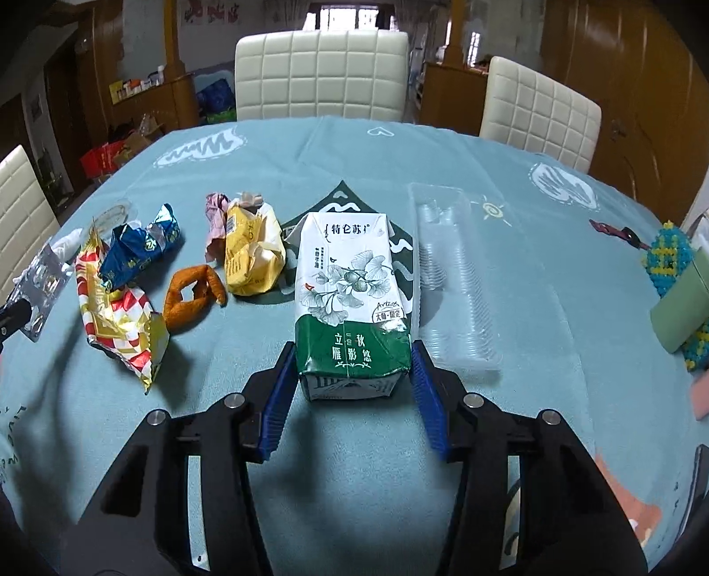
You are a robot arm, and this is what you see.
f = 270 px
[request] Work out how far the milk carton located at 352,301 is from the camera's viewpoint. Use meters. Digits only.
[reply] 0.126
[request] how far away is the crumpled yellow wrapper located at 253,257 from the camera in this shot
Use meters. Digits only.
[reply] 0.163
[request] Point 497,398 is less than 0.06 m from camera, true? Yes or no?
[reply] No.
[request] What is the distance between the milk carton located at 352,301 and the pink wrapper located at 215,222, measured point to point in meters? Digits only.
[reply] 0.126
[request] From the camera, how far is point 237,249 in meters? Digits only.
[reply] 0.170
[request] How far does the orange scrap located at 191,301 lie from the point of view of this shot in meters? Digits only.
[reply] 0.147
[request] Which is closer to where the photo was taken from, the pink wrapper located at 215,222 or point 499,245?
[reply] pink wrapper located at 215,222
